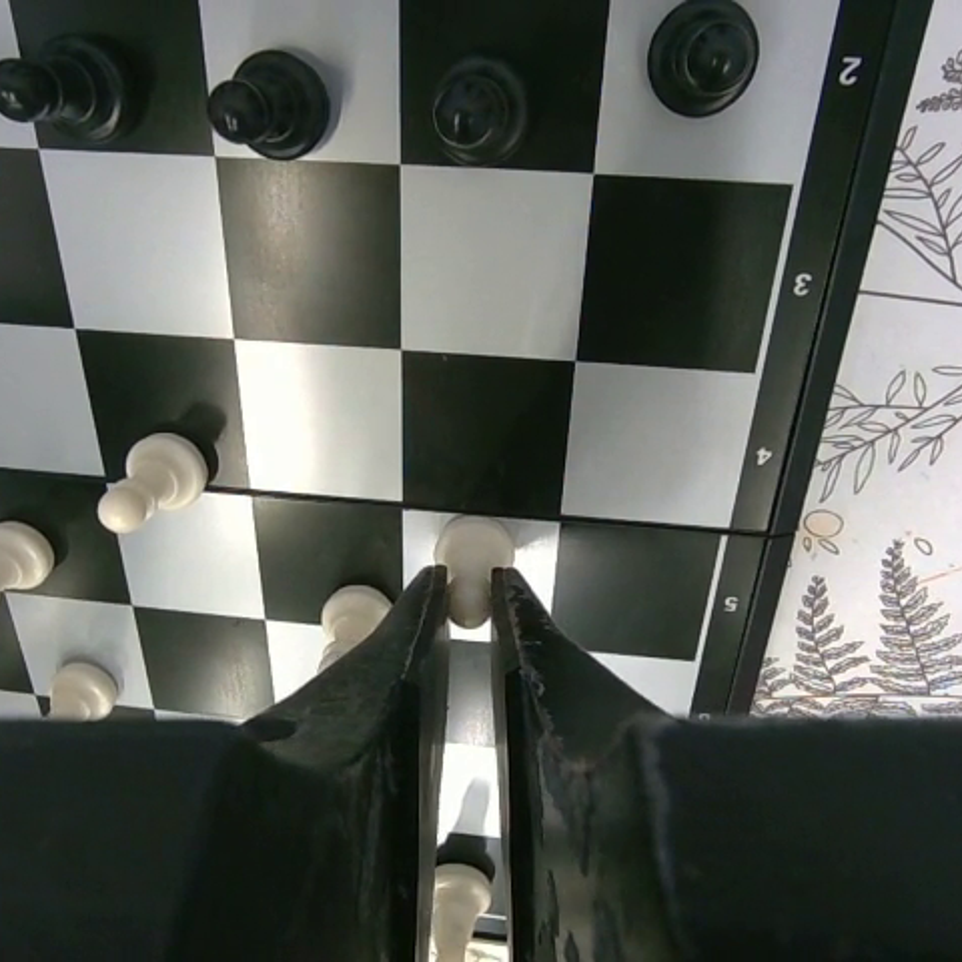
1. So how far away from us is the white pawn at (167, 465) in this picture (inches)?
5.9
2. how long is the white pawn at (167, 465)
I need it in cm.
2.1
